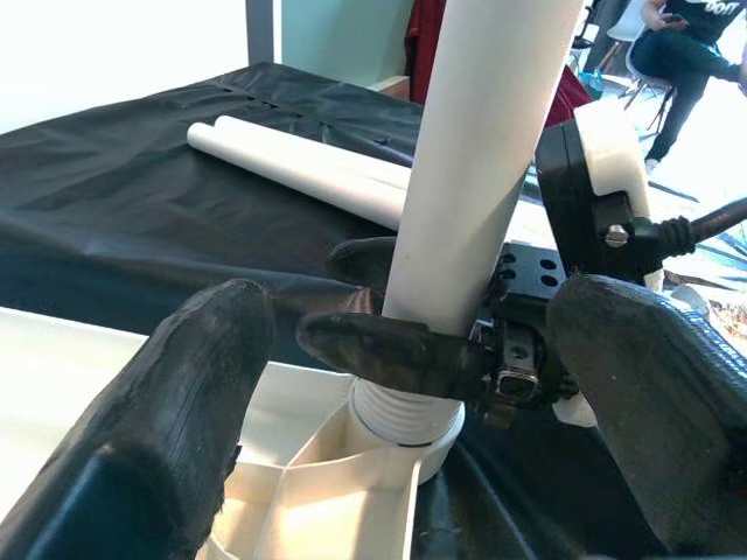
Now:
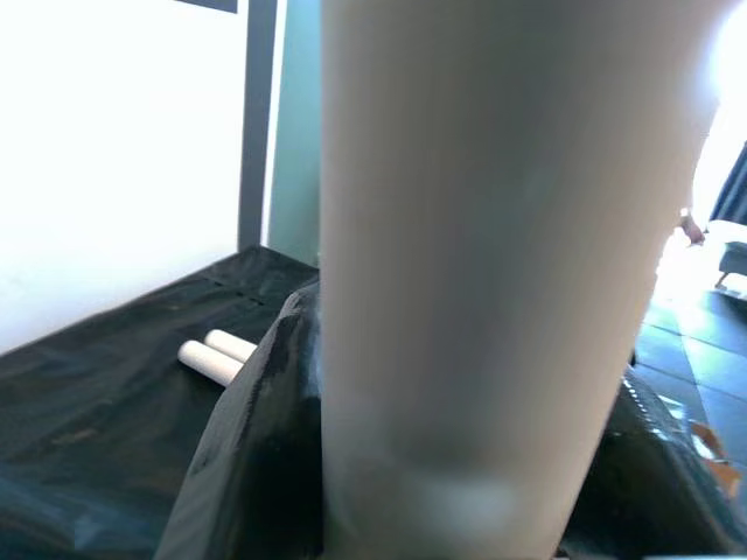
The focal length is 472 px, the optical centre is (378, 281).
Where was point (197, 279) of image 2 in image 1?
[204, 85]
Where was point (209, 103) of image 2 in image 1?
out of view
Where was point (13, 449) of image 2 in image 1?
[22, 200]
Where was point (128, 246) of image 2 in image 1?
[124, 34]
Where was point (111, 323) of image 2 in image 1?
[114, 115]
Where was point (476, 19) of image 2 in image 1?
out of view
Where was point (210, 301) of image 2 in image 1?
[219, 103]
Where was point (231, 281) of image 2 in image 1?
[241, 88]
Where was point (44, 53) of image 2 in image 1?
out of view
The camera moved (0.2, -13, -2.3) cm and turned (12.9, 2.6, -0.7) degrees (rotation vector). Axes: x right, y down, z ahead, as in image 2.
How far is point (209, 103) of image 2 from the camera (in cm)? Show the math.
In image 1: out of view, so can't triangulate
Estimated depth ≈ 72.2 cm
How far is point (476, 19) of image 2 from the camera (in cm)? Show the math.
In image 1: out of view, so can't triangulate
Estimated depth ≈ 4.2 cm
